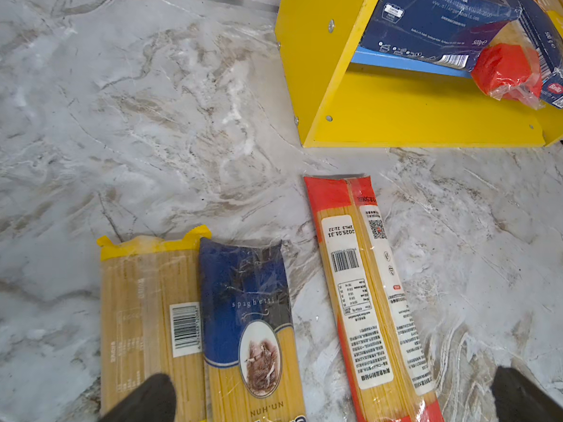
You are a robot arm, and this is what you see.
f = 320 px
The point at (x=561, y=331) to the point at (x=341, y=355), how far?
a. 13 inches b. 27 inches
a

Measure the point at (x=482, y=62) to the point at (x=223, y=277), straight line.
a. 47 inches b. 20 inches c. 31 inches d. 13 inches
d

Is the point at (x=561, y=331) or is the point at (x=252, y=331) the farther one from the camera?
a. the point at (x=561, y=331) b. the point at (x=252, y=331)
a

Which object, the point at (x=62, y=136) or the point at (x=223, y=277), has more distance to the camera?
a. the point at (x=223, y=277) b. the point at (x=62, y=136)
b

How far from the camera would you say the point at (x=253, y=263) is?
a. 21 inches b. 12 inches
b

Give the depth of the point at (x=341, y=355) relative to the camera.
a. 13 inches b. 25 inches
a

Can you tell how far the point at (x=482, y=62) is from the camera?
a. 7 inches b. 12 inches
b

